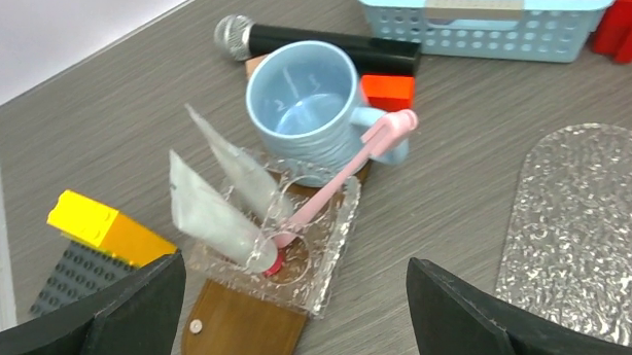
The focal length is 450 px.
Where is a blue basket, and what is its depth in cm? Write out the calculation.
Position in the image: (496, 24)
Opposite edges: (364, 12), (603, 12)
Size in the image = 603 − 364 = 239 px
True size ≈ 19.7 cm
Distance = focal length × true size ÷ size in the image = 450 × 19.7 ÷ 239 = 37.1 cm
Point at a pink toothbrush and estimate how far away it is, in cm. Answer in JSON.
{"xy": [393, 127], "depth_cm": 24.0}
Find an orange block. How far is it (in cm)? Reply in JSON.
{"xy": [387, 90], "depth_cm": 43.2}
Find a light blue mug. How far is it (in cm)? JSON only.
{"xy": [312, 116], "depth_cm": 43.3}
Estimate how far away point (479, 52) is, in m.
0.436
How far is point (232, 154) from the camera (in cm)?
26.6
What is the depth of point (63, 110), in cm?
58.0
